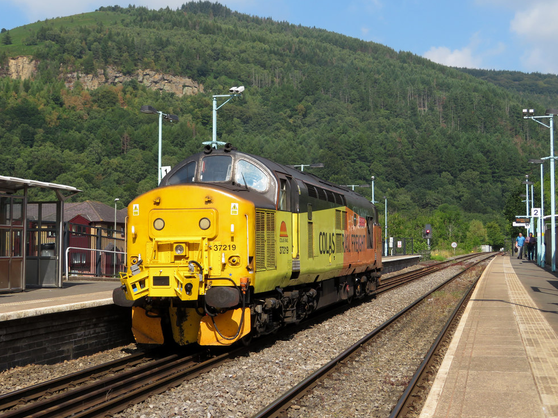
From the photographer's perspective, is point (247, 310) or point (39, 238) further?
point (39, 238)

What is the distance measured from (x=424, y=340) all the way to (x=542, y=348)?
2573mm

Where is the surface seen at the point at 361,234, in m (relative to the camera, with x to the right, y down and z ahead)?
(2.50, 0.78, 17.99)

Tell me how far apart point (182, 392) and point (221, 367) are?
1.53 metres

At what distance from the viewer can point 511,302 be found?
17607 mm

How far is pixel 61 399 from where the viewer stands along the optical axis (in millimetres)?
7480

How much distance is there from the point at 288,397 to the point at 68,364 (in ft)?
13.6

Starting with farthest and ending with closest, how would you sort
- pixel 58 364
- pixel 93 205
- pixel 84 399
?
1. pixel 93 205
2. pixel 58 364
3. pixel 84 399

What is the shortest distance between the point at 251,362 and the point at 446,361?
3.18 metres

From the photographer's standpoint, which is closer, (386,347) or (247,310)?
(247,310)

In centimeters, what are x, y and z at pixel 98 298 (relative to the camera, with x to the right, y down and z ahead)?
(-360, 179, 1174)

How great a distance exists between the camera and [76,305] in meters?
10.0

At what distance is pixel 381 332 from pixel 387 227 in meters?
58.3

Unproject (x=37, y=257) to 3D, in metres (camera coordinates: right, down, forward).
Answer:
(-6.38, 1.27, 15.59)

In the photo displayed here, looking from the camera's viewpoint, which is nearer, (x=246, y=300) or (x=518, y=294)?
(x=246, y=300)

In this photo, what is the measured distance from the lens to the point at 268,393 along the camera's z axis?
8.24 meters

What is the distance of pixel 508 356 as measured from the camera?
32.3 ft

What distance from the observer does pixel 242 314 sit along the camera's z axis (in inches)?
379

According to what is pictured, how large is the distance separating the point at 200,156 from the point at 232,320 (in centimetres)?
342

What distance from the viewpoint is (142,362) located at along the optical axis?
996 centimetres

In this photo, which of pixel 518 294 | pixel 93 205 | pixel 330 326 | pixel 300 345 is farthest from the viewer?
pixel 93 205

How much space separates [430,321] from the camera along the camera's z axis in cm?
1527

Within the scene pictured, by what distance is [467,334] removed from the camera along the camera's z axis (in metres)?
12.1
